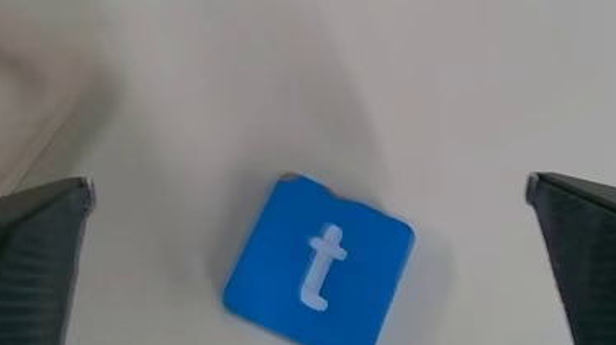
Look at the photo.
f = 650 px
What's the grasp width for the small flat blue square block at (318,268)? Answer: approx. 3.2 cm
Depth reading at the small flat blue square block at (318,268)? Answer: approx. 13.4 cm
